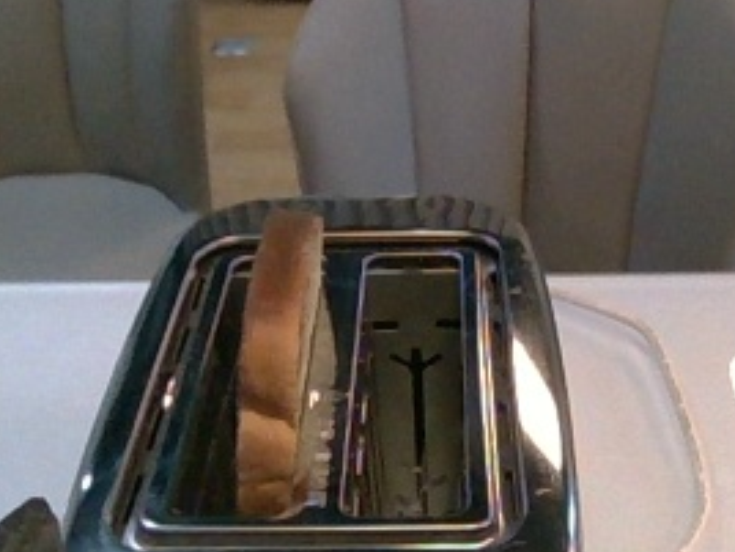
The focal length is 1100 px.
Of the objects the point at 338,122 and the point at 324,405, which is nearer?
the point at 324,405

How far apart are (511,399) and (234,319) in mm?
116

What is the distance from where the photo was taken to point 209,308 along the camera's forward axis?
41.2cm

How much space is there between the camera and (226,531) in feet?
1.013

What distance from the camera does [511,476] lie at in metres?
0.321

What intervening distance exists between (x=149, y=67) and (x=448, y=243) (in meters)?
1.032

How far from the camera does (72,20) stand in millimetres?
1421

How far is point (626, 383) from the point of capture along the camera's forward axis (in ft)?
2.194

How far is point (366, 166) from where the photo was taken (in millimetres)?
1098

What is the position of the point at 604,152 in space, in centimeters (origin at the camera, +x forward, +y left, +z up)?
(114.0, -25.0, 12.9)

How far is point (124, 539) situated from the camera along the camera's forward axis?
30.9 centimetres

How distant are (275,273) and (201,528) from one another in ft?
0.288

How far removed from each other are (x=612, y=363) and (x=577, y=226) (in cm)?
51.9

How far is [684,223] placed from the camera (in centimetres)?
111.7

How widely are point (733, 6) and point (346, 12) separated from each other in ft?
1.209

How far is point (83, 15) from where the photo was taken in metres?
1.407

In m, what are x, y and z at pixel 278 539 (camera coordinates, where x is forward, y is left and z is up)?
(0.304, 0.025, -0.073)

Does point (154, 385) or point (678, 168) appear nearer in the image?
point (154, 385)

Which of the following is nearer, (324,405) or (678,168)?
(324,405)

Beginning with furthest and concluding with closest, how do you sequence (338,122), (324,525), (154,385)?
1. (338,122)
2. (154,385)
3. (324,525)

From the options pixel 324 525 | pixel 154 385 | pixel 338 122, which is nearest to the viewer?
pixel 324 525

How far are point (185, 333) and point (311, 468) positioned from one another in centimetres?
9.0

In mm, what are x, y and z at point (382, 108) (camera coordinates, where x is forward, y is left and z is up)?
(1098, -16, 167)
